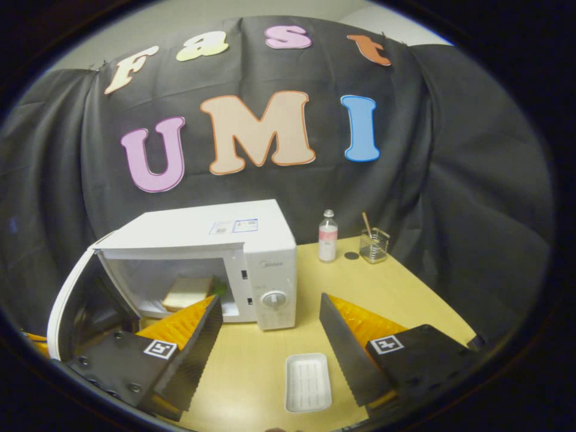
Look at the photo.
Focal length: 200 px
- the tabletop @ 398,293 observed depth: 434mm
- closer to camera (point 218,188 vs point 289,350): point 289,350
- camera-to-point 409,270 distance: 850mm
- point 147,140 distance to camera: 518mm
- estimated 3D distance, the tabletop @ 398,293 to point 147,140: 996mm
